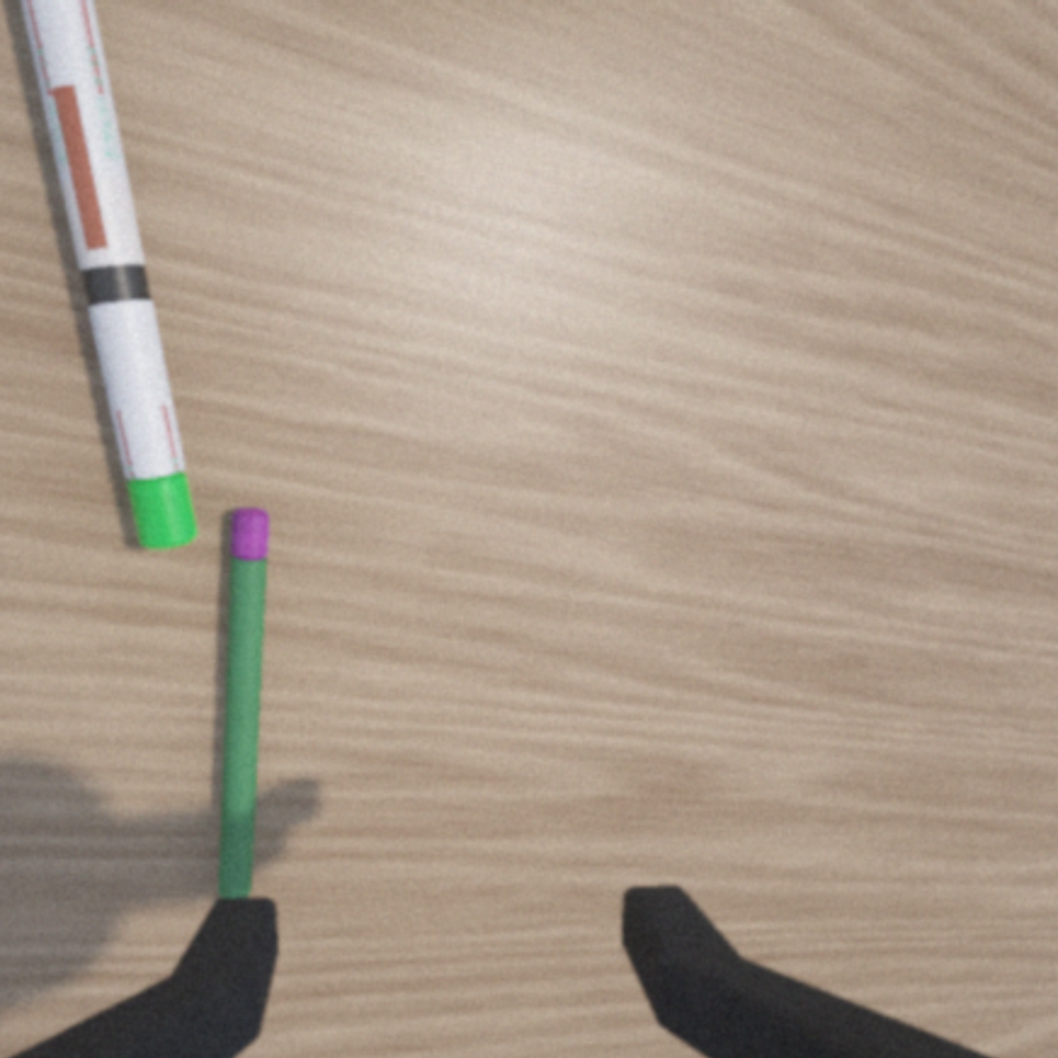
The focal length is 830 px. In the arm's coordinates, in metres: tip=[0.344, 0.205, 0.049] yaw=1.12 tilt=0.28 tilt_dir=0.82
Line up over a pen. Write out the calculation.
Pen: pixel (243, 700)
Spot straight below the gripper: (340, 713)
Offset right in the image: about -0.021 m
Offset up in the image: about 0.009 m
Image right, in the arm's axes = (cos(yaw), sin(yaw)) = (cos(1.12), sin(1.12)) = (0.436, 0.900)
Image up, in the arm's axes = (-sin(yaw), cos(yaw)) = (-0.900, 0.436)
Move = offset right * image right + offset up * image up = -0.021 * (0.436, 0.900) + 0.009 * (-0.900, 0.436) = (-0.017, -0.015) m
Goal = tip + move = (0.344, 0.205) + (-0.017, -0.015) = (0.327, 0.190) m
Distance to move = sqrt((-0.017)^2 + (-0.015)^2) = 0.023 m
Lined up before the move (within 0.02 m)? 0.023 >= 0.02, so no
